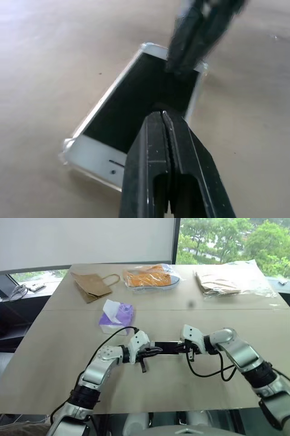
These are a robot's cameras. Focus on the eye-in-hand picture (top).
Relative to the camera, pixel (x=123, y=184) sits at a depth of 5.7 centimetres.
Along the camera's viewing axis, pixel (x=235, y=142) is 11.2 centimetres out.
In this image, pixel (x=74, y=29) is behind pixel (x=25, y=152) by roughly 6.9 centimetres.
